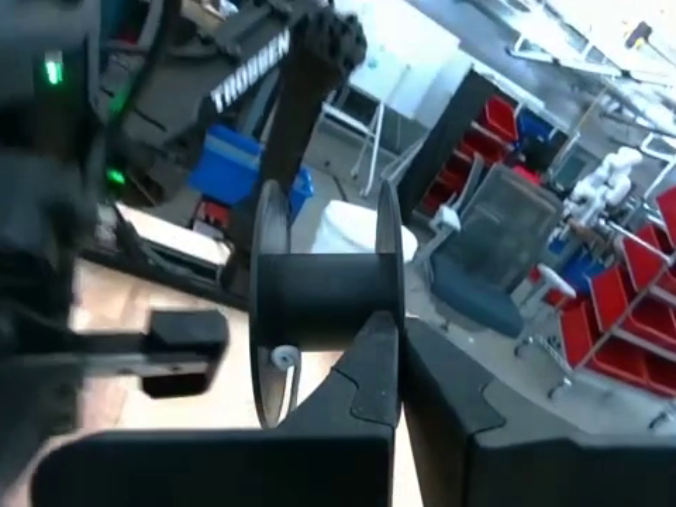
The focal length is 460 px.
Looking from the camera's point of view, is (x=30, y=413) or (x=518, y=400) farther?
(x=30, y=413)

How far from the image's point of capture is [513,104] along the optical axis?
434.1 centimetres

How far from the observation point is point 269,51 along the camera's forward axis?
357 millimetres

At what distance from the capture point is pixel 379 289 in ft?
0.396

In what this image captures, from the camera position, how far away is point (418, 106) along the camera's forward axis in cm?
462.9

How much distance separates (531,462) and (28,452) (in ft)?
0.597

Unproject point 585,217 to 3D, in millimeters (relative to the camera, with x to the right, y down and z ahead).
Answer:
(1738, -252, 3128)

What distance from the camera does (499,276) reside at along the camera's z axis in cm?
237.4

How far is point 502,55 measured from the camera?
4695 mm

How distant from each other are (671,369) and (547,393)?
1022mm

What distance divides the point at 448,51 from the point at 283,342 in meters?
4.895

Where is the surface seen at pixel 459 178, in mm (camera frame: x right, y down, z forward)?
(1135, -700, 4203)

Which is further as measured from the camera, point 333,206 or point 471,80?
point 471,80

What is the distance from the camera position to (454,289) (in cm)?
206.7

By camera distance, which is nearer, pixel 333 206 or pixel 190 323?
pixel 190 323

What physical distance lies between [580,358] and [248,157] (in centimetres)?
230.8

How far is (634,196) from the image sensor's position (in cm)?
300.3

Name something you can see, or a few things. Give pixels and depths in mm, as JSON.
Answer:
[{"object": "reel", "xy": [324, 306], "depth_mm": 120}]
